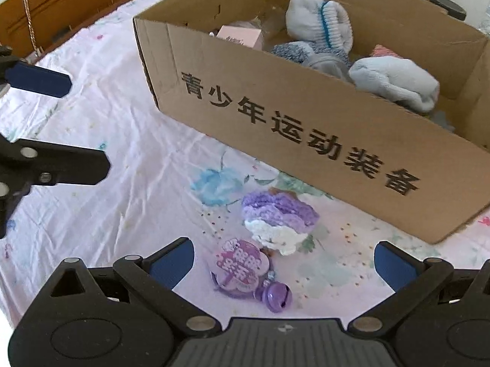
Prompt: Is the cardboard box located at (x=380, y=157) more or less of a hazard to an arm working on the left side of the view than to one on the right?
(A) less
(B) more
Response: A

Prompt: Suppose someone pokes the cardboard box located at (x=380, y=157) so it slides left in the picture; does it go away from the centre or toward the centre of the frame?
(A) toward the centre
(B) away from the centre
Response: A

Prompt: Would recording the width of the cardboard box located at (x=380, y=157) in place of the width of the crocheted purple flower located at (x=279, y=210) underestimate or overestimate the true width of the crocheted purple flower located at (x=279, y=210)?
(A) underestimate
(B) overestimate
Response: B

